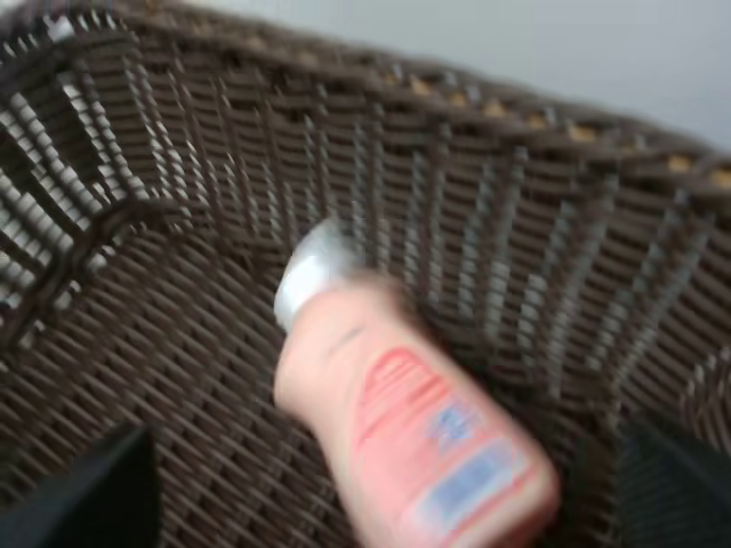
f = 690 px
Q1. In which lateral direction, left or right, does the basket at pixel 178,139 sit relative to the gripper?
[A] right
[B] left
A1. B

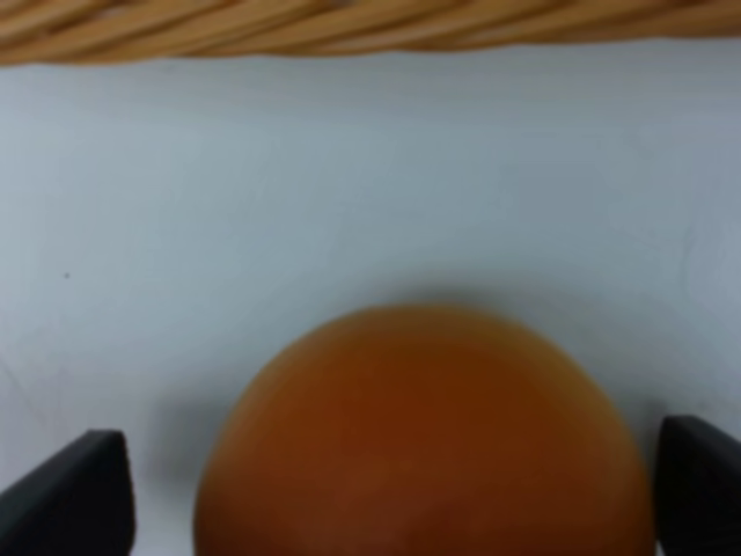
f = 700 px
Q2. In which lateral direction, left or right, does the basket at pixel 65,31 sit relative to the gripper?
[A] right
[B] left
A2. B

